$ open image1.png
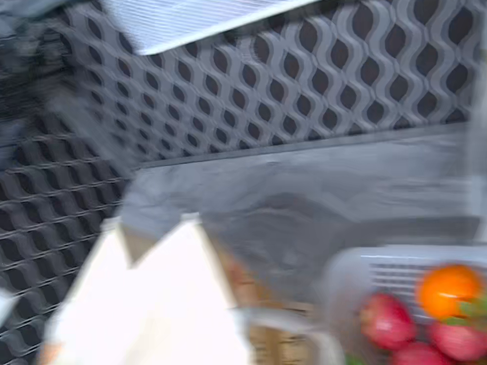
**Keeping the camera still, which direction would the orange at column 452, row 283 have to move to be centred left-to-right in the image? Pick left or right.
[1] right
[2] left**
2

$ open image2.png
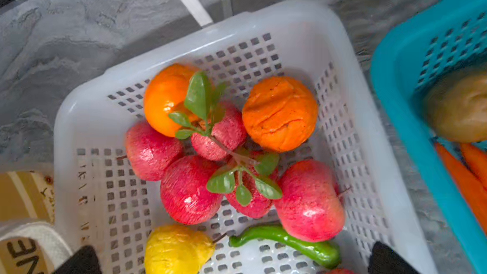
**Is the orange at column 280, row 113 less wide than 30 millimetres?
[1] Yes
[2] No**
2

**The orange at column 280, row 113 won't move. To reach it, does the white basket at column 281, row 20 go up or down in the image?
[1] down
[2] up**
1

